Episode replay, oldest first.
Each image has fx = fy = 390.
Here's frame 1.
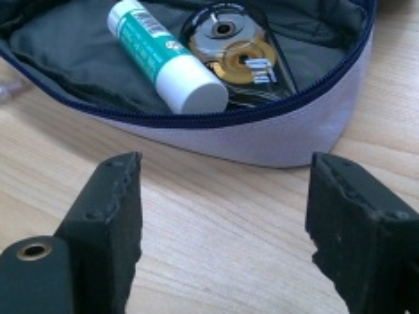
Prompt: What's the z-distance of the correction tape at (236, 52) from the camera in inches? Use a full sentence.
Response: The distance between the camera and the correction tape at (236, 52) comes out to 7.8 inches.

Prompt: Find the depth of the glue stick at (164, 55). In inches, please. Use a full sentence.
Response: The photo places the glue stick at (164, 55) at a depth of 7.3 inches.

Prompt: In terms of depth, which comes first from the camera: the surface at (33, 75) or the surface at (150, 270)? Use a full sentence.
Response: In the depth comparison of the surface at (33, 75) and the surface at (150, 270), the closer one is the surface at (150, 270).

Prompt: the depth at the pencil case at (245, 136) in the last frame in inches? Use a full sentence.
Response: Seen from the camera, the pencil case at (245, 136) in the last frame lies at a depth of 6.3 inches.

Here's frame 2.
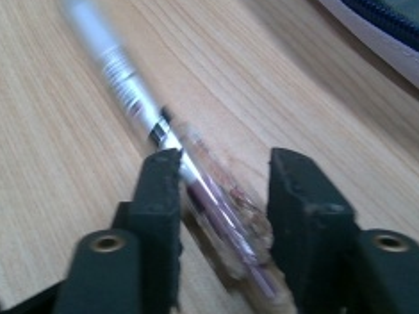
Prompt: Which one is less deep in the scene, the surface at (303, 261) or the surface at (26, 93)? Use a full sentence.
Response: Out of the surface at (303, 261) and the surface at (26, 93), closest to the camera is the surface at (303, 261).

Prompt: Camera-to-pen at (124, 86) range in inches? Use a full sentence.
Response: The camera is separated from the pen at (124, 86) by 5.3 inches.

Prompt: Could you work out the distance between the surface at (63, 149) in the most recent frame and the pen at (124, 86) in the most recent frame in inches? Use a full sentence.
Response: The surface at (63, 149) in the most recent frame and the pen at (124, 86) in the most recent frame sit about 1.2 inches from each other.

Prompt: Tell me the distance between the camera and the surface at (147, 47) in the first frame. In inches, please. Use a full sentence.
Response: The camera is separated from the surface at (147, 47) in the first frame by 7.6 inches.

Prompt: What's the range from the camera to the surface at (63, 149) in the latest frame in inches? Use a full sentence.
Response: Relative to the camera, the surface at (63, 149) in the latest frame sits at a depth of 4.8 inches.

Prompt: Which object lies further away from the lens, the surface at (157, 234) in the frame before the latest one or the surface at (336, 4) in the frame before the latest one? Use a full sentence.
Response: Of the surface at (157, 234) in the frame before the latest one and the surface at (336, 4) in the frame before the latest one, the camera is farther from the surface at (336, 4) in the frame before the latest one.

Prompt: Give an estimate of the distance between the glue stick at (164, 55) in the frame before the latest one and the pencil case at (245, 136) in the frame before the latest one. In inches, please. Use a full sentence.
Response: Between the glue stick at (164, 55) in the frame before the latest one and the pencil case at (245, 136) in the frame before the latest one, the distance is 2.3 inches.

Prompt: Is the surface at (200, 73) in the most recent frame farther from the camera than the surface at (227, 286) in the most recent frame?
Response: yes

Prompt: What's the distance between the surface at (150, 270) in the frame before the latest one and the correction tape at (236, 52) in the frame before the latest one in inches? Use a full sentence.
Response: The distance separating the surface at (150, 270) in the frame before the latest one and the correction tape at (236, 52) in the frame before the latest one is roughly 4.5 inches.

